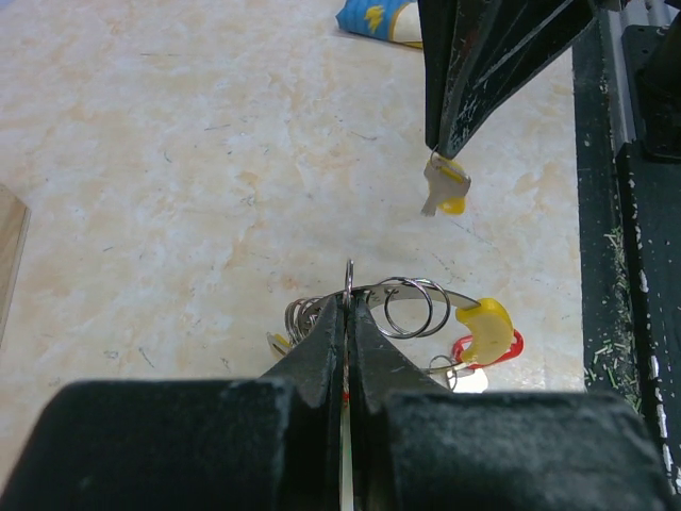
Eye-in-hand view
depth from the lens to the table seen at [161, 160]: 38.1 cm
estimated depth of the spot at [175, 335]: 28.9 cm
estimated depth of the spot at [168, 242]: 33.2 cm
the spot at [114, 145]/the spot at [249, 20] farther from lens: The spot at [249, 20]
